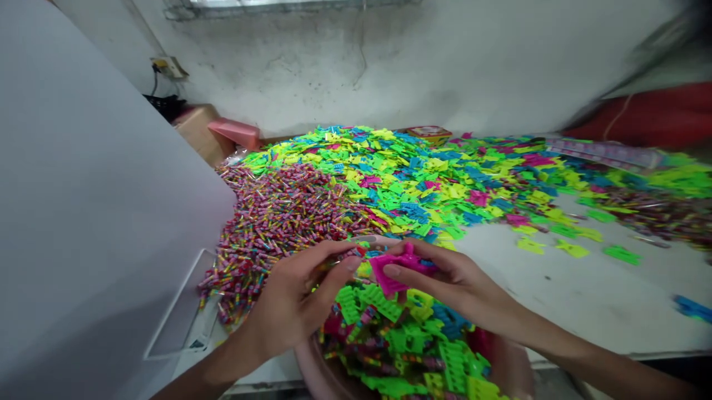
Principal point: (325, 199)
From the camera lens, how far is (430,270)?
0.176 meters

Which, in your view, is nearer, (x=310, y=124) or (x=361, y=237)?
(x=361, y=237)

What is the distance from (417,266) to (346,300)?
159 millimetres

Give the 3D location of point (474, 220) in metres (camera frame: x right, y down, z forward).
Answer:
(0.492, 0.094, 0.580)

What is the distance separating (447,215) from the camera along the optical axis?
0.594m

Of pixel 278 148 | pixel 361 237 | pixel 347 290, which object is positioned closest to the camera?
pixel 347 290

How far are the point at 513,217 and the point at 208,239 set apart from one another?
95.3cm

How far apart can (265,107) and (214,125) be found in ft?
0.963

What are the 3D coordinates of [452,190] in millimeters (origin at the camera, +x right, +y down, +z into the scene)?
(458, -37, 637)

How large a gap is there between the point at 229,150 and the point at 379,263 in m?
1.075

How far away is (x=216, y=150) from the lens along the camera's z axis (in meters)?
0.808

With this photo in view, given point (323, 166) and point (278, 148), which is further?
point (278, 148)

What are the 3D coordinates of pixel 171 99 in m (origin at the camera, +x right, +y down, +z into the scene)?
(-0.689, -0.589, 0.778)

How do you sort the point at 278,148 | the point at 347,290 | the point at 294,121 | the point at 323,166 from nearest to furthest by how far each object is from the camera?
the point at 347,290 < the point at 323,166 < the point at 278,148 < the point at 294,121

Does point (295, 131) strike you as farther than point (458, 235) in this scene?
Yes

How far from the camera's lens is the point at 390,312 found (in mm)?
235

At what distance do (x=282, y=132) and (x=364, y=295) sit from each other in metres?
1.113

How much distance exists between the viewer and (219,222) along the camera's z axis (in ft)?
1.784

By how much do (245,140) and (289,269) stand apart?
3.082 ft

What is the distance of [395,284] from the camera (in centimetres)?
18.2

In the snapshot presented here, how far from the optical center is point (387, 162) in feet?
2.268

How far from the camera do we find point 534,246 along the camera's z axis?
1.656 feet

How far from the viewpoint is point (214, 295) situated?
42.3 centimetres
